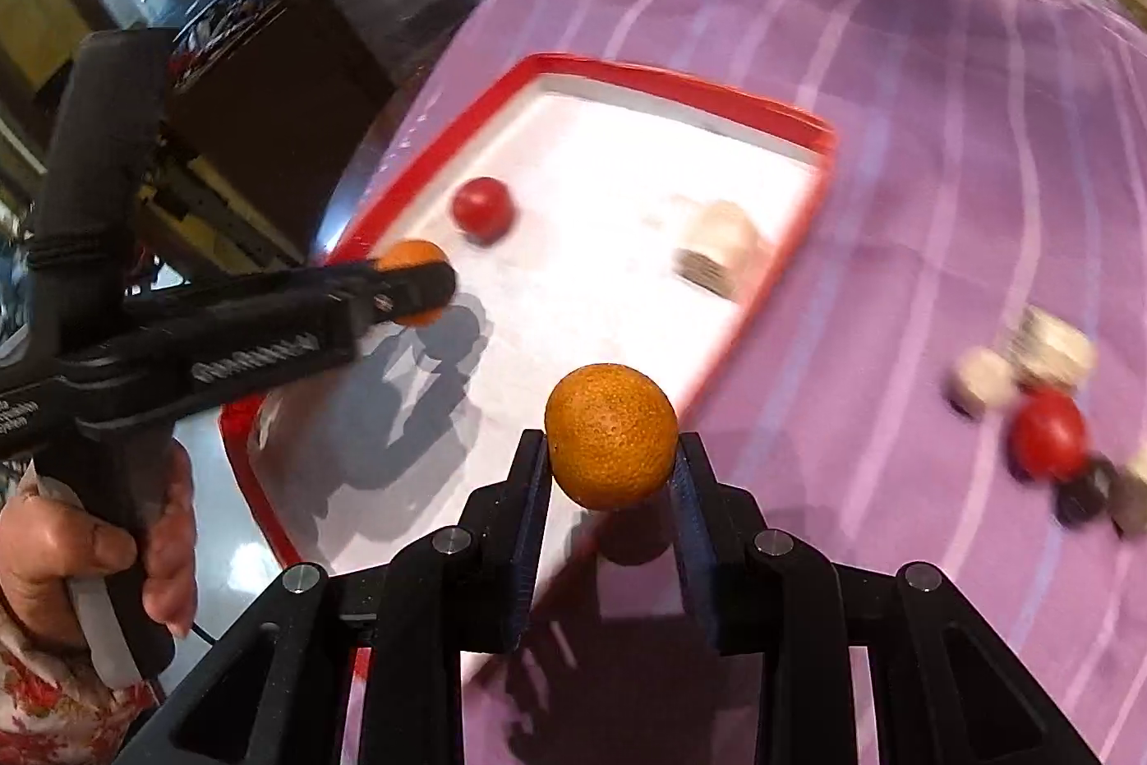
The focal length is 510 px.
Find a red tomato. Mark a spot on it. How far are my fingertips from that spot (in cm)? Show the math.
Where the fingertips would meet: pixel (607, 452), depth ~ 12.9 cm
Red tomato: pixel (482, 205), depth ~ 23.8 cm
Forward = object depth - fingertip depth = 23.8 - 12.9 = 10.9 cm
Right of the fingertips ~ -6.0 cm
Down from the fingertips ~ -8.9 cm
Straight-line distance = sqrt(forward**2 + right**2 + down**2) = sqrt(10.9**2 + (-6.0)**2 + (-8.9)**2) = 15.3 cm
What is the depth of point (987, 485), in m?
0.136
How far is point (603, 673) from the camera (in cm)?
14.4
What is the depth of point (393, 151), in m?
0.333
